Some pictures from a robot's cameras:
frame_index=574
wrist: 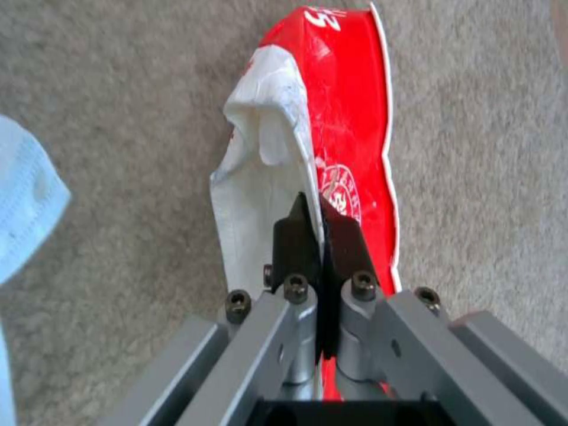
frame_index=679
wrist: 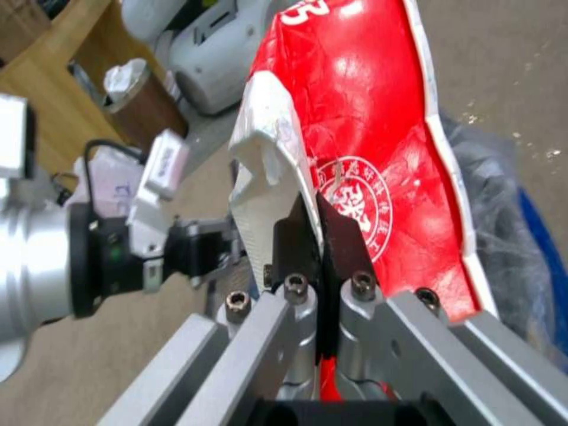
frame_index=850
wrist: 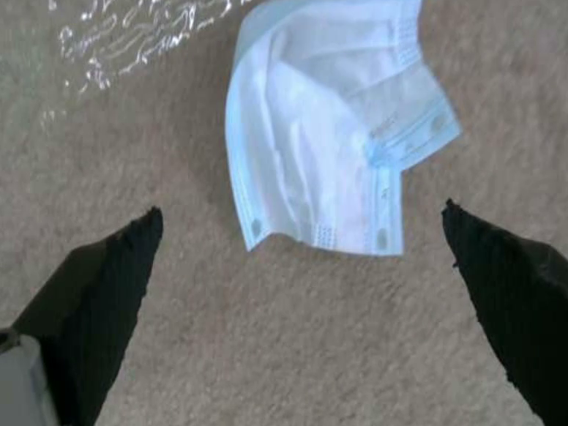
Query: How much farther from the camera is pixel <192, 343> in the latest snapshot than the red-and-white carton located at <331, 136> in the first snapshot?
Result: 4.4 cm
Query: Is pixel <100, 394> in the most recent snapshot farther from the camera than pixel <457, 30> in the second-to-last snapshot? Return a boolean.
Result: false
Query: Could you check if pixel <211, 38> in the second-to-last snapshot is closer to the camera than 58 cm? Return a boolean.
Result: false
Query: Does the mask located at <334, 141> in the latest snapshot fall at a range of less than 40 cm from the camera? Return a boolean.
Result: true
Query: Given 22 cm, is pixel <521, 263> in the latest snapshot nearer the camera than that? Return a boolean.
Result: true
